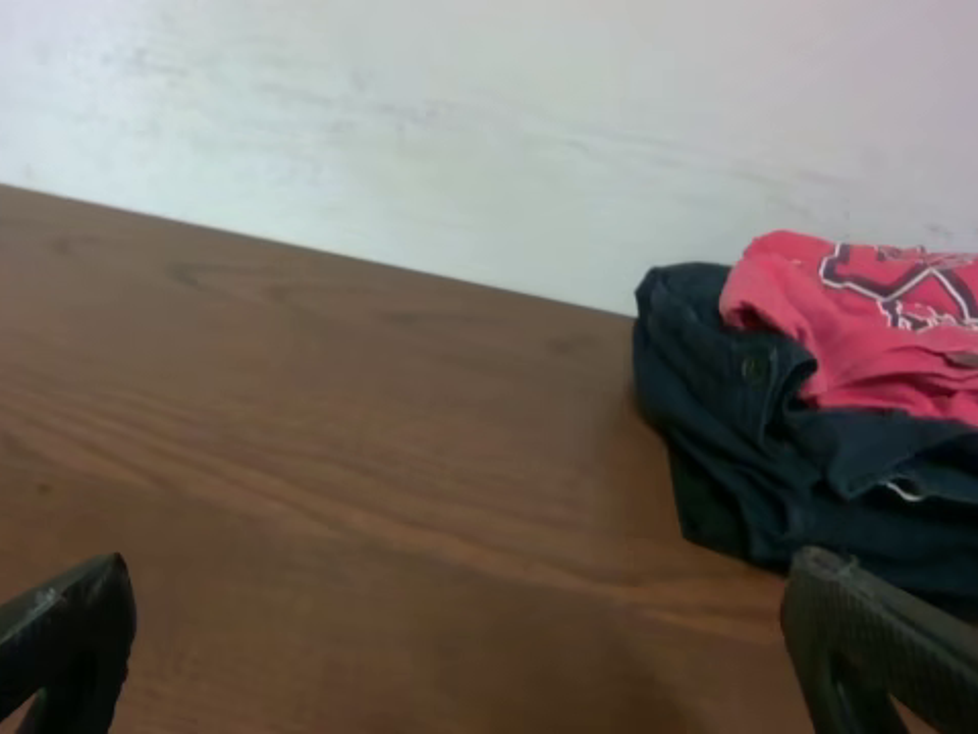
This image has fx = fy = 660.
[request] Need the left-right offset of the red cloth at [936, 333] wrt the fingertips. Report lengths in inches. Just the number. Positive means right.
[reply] 10.2
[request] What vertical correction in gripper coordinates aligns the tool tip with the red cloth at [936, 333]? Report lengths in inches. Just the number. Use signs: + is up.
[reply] -2.4
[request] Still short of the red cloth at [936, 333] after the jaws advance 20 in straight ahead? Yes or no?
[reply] no
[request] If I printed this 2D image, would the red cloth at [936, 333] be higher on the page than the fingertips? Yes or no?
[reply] yes
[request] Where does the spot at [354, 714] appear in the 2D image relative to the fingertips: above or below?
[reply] below
